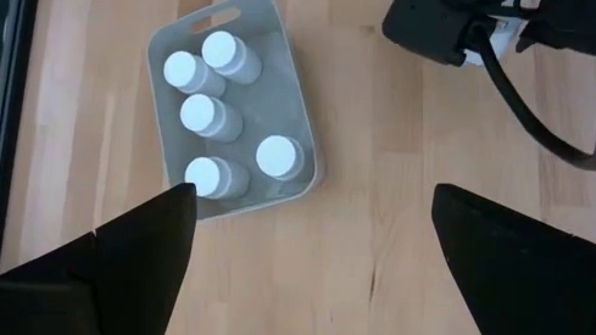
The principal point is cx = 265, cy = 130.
Report x, y, z in millimetres for the bottle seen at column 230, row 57, relative to the camera, with axes x forward, y right, z down. -> (374, -33, -69)
